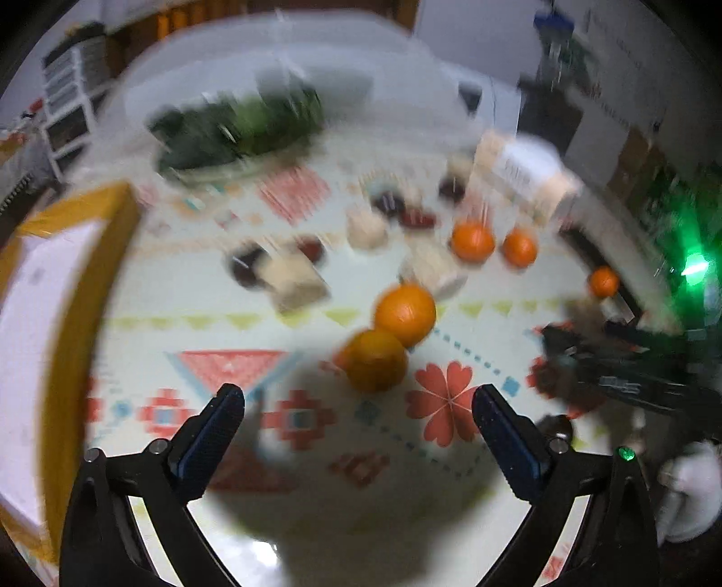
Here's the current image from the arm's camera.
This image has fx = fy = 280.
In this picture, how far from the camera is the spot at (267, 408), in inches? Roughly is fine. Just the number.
5
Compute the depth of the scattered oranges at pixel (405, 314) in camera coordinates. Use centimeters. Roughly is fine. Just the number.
14
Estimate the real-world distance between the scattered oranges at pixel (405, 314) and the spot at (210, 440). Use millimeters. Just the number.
105
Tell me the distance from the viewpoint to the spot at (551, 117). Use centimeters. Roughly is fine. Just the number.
91
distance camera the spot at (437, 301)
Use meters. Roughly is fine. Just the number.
0.19
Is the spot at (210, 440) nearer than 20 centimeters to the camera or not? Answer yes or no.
yes
